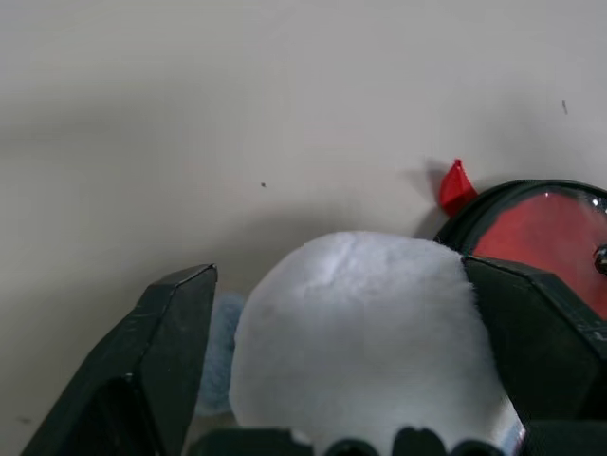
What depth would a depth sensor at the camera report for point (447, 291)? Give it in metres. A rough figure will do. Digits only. 0.09
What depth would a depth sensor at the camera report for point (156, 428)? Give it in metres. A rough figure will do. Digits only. 0.06
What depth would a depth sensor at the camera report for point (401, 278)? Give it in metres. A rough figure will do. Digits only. 0.09
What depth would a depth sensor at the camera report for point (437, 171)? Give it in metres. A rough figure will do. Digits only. 0.18
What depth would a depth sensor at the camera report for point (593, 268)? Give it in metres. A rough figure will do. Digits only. 0.18
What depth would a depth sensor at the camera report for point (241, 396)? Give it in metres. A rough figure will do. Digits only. 0.09
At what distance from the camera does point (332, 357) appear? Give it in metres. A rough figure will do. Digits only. 0.09
